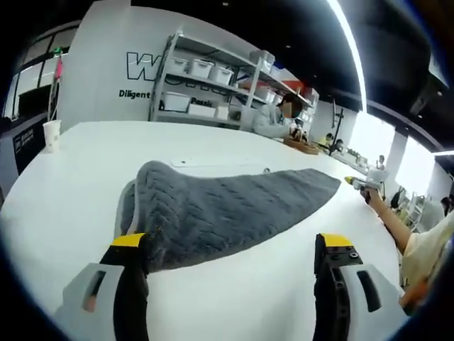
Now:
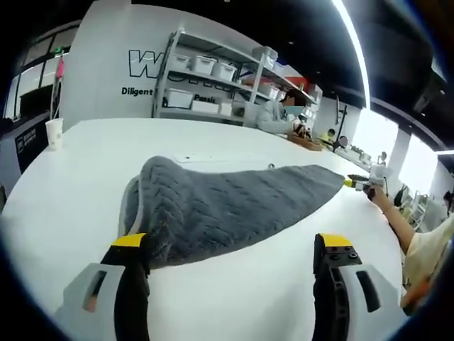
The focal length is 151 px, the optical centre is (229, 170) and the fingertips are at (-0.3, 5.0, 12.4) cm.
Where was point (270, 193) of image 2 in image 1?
[265, 197]
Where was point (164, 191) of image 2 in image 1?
[160, 196]
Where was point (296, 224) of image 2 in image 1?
[290, 229]
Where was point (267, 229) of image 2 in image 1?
[262, 233]
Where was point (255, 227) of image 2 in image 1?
[249, 232]
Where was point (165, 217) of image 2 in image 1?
[160, 221]
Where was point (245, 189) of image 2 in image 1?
[240, 193]
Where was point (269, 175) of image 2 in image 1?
[264, 179]
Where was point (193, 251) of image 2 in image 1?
[188, 255]
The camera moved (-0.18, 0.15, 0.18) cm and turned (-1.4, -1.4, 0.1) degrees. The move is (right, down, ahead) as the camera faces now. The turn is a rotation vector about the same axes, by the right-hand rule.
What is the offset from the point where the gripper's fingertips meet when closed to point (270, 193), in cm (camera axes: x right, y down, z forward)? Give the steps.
Same point in image 1: (265, 197)
Lens distortion: small
Without the rotation = (265, 197) rotated by (1.4, 1.4, -0.1) degrees = (269, 193)
Parallax in x = 269 − 270 = -1 px, too small to triangulate
Depth by eye ≈ 27.6 cm
Right of the camera ≈ 7.7 cm
Down from the camera ≈ 4.4 cm
From the fingertips = (right, down, depth) − fingertips = (7.7, 4.4, 27.6) − (-0.3, 5.0, 12.4) = (8.0, -0.6, 15.2) cm
Between the fingers? no
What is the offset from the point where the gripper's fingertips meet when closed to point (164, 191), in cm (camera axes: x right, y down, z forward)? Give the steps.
Same point in image 1: (160, 196)
Lens distortion: small
Without the rotation = (160, 196) rotated by (1.4, 1.4, -0.1) degrees = (165, 192)
Parallax in x = 165 − 164 = 1 px, too small to triangulate
Depth by eye ≈ 16.5 cm
Right of the camera ≈ -7.7 cm
Down from the camera ≈ 2.5 cm
From the fingertips = (right, down, depth) − fingertips = (-7.7, 2.5, 16.5) − (-0.3, 5.0, 12.4) = (-7.4, -2.5, 4.1) cm
Between the fingers? no
